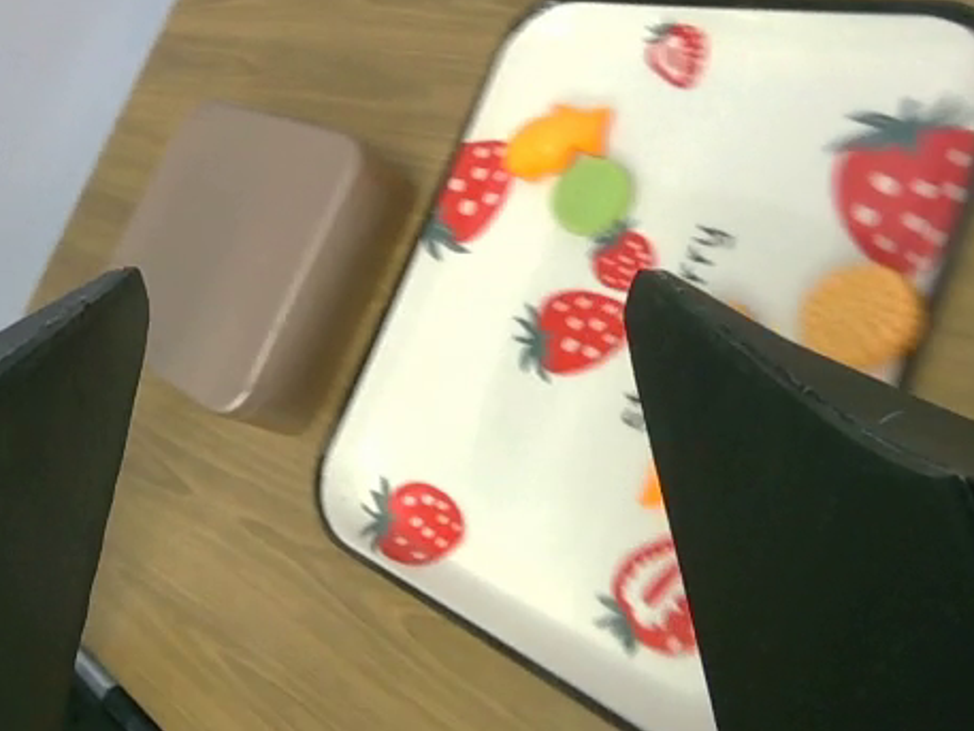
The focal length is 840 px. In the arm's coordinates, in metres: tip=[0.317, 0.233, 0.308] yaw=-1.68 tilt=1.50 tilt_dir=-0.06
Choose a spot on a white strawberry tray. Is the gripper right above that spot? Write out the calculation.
White strawberry tray: at (487, 469)
Going straight down, the gripper lands at: (756, 650)
Error right in the image ≈ -0.114 m
Error up in the image ≈ 0.103 m
Image right, in the arm's axes = (cos(yaw), sin(yaw)) = (cos(-1.68), sin(-1.68)) = (-0.109, -0.994)
Image up, in the arm's axes = (-sin(yaw), cos(yaw)) = (0.994, -0.109)
Move = error right × image right + error up × image up = -0.114 × (-0.109, -0.994) + 0.103 × (0.994, -0.109) = (0.115, 0.102) m
New position = tip + move = (0.317, 0.233) + (0.115, 0.102) = (0.432, 0.335) m
Length of the move = √(0.115² + 0.102²) = 0.154 m
Lined up (within 0.02 m)? 0.154 ≥ 0.02, so no
